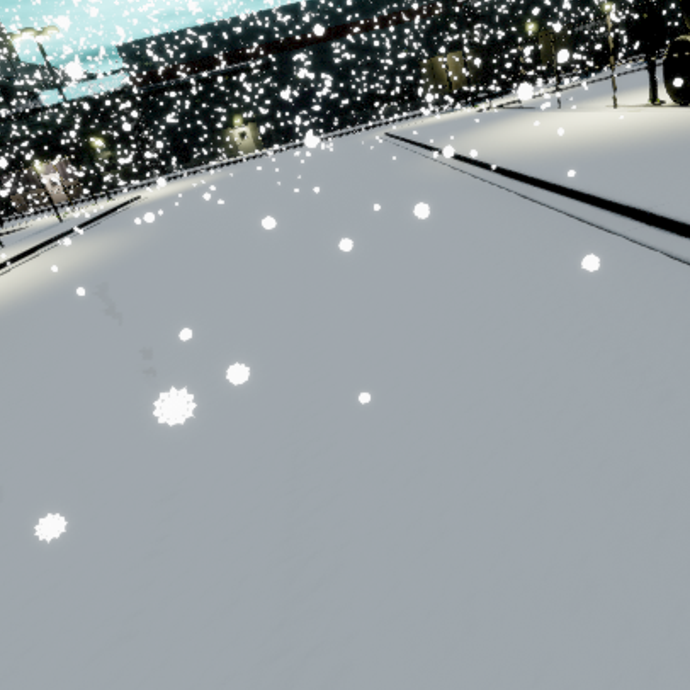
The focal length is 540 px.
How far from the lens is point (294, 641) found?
9.82 feet

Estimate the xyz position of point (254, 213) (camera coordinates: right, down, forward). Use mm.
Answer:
(-2760, -4202, 17535)

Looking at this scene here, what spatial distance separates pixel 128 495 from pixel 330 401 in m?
1.78

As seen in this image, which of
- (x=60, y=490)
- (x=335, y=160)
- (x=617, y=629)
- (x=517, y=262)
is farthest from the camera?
(x=335, y=160)

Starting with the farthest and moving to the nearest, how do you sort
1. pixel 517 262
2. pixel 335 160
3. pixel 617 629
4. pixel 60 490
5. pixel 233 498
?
pixel 335 160, pixel 517 262, pixel 60 490, pixel 233 498, pixel 617 629

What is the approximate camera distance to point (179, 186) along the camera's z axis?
123 ft

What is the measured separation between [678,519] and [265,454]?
310 centimetres

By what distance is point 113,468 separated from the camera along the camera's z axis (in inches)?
208

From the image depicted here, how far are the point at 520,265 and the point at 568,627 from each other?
203 inches

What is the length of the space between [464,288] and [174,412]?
5.83m

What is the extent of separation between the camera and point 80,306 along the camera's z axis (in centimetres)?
1177

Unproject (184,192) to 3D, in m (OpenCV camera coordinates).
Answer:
(-8.68, -8.53, 31.32)

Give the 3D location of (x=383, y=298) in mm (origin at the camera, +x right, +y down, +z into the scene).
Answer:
(547, -643, 7286)

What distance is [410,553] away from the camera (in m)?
3.24

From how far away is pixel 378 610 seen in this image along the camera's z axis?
2971mm

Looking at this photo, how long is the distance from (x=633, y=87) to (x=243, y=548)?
27.0 m

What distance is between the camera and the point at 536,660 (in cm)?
245

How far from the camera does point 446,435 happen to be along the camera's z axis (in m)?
4.13

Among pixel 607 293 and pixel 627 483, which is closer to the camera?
pixel 627 483

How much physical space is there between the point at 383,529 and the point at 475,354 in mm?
2196

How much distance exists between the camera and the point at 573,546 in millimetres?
2888

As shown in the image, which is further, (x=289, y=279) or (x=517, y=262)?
(x=289, y=279)

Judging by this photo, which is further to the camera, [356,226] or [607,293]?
[356,226]
